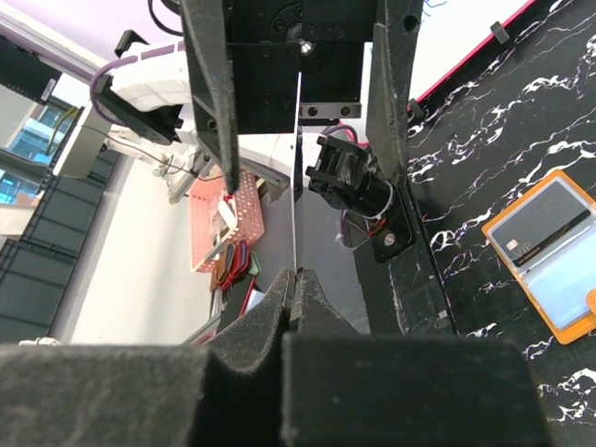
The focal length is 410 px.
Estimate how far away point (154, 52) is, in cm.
43.2
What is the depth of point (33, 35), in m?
0.673
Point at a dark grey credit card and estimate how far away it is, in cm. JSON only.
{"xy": [535, 225], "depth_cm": 41.8}
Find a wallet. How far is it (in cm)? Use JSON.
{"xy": [587, 270], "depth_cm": 36.5}
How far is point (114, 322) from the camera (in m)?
2.142
